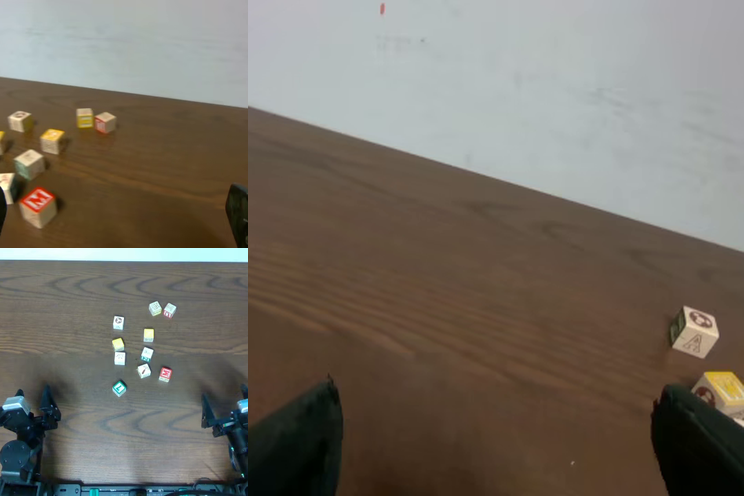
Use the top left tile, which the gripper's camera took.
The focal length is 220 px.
[request] the red-faced block at (37, 205) how wide
Measure in centimetres.
[reply] 4.5
[request] From the camera's point of view, is the green-marked block at (28, 164) or the red-faced block at (37, 205) farther away?
[reply] green-marked block
[request] How far would I have to move to get from the red-faced block at (37, 205) to the green-marked block at (28, 164) in a straight line? Measure in centimetres.
[reply] 7.5
